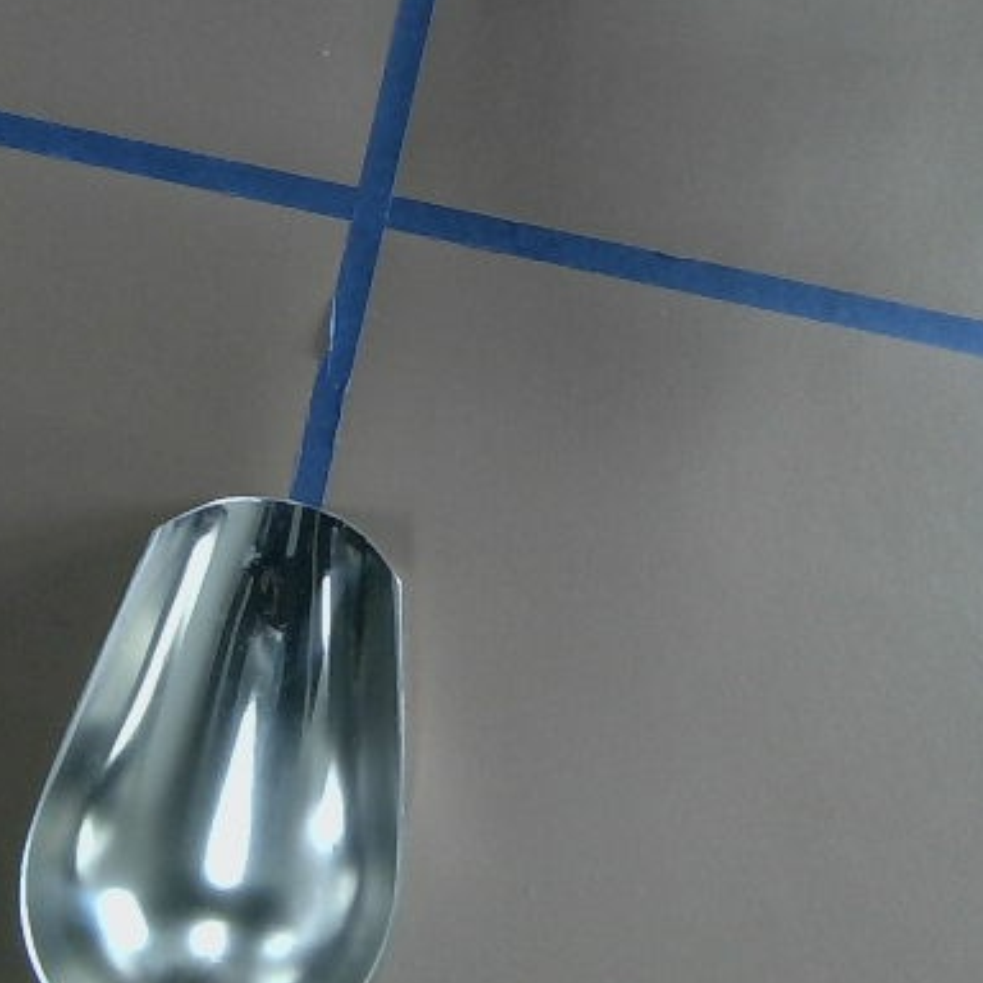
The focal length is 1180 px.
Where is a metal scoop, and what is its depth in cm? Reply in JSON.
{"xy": [208, 871], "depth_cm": 31.8}
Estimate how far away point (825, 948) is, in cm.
34.4
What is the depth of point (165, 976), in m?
0.315
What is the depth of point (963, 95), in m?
0.347
